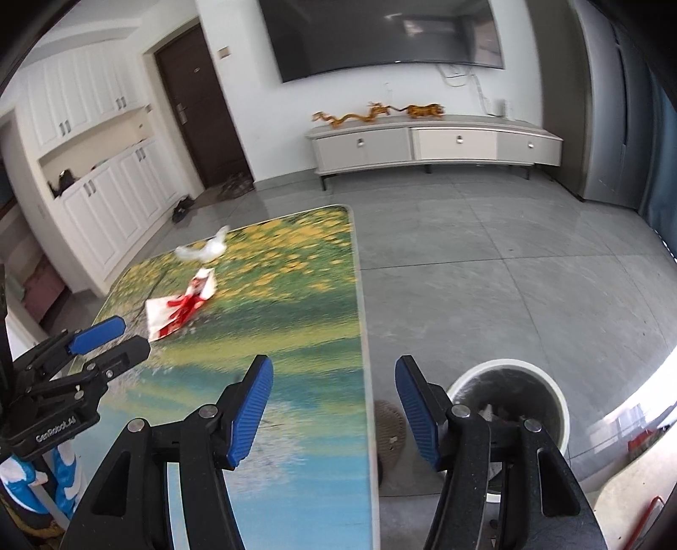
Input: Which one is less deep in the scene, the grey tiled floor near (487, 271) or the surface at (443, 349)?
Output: the surface at (443, 349)
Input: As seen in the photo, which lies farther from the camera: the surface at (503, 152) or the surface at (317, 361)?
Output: The surface at (503, 152) is further away.
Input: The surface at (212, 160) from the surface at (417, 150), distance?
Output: Just about 212.8 centimetres.
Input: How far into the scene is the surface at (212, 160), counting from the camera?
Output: 231.2 centimetres.
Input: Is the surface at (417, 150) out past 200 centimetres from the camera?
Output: No
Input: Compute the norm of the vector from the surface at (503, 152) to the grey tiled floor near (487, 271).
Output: They're about 105.9 centimetres apart.
